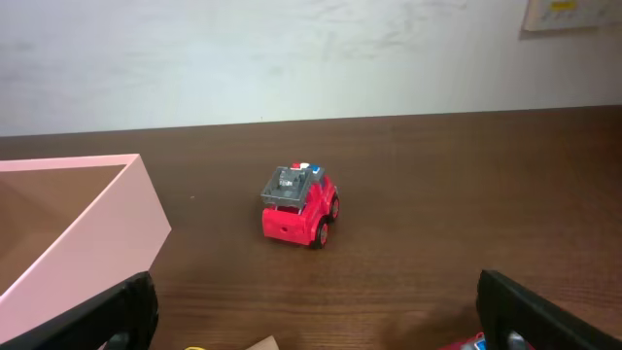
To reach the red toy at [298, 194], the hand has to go left.
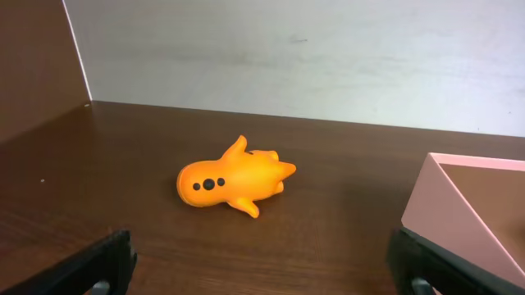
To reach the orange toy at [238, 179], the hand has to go left.
